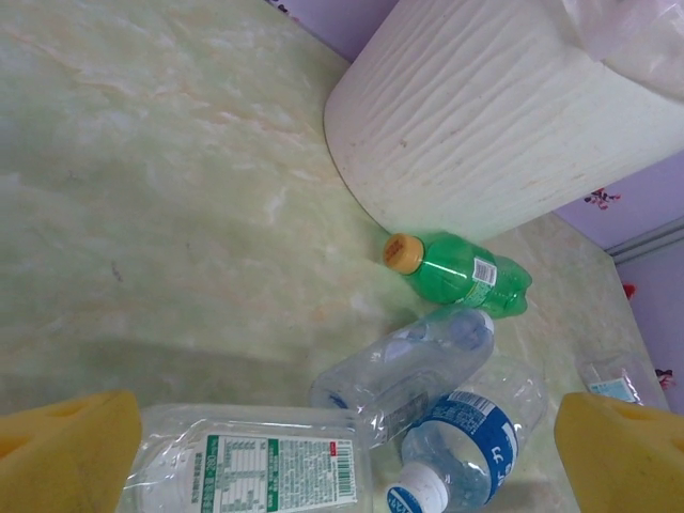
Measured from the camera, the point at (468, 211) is 344 mm away.
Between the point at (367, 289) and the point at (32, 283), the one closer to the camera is the point at (32, 283).
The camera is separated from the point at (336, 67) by 462 mm.
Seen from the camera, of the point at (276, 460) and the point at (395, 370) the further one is the point at (395, 370).
